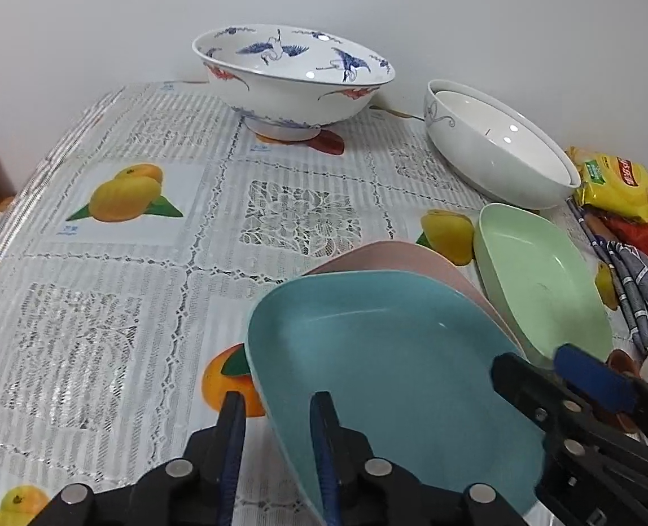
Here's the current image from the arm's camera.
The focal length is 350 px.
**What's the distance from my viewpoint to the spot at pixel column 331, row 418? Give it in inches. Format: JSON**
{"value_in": 3.8}

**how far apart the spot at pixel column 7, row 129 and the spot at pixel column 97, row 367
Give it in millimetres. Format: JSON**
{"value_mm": 503}

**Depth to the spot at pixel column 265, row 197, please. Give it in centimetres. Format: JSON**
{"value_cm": 24.9}

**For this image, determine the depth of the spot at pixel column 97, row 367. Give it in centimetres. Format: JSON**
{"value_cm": 14.5}

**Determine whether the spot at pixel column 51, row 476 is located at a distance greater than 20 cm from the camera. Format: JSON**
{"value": false}

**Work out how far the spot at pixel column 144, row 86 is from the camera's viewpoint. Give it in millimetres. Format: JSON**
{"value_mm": 344}

